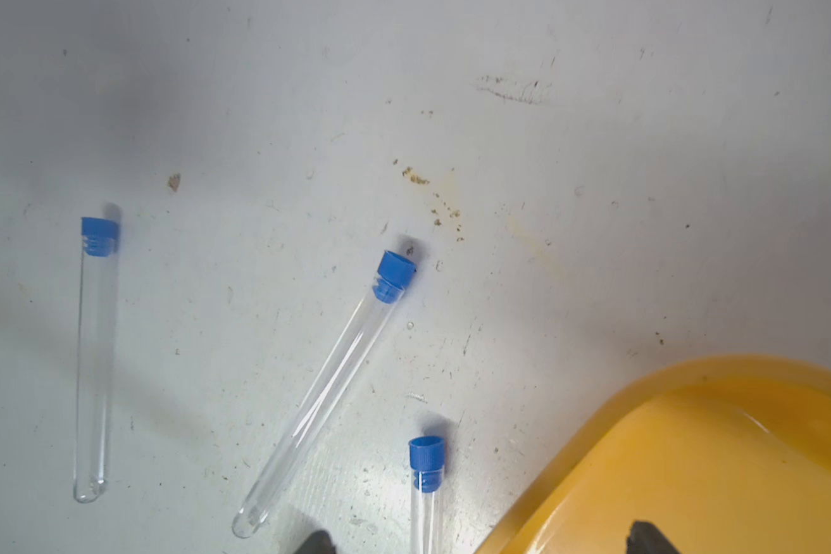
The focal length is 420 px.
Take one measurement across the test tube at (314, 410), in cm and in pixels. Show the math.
Real span ≈ 16.7 cm
Opposite edges: (243, 537), (403, 256)
Span in the image = √((403 - 243)² + (537 - 256)²) = 323 px
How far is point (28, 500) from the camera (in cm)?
28.4
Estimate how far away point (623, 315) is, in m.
0.174
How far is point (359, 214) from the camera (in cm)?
21.3
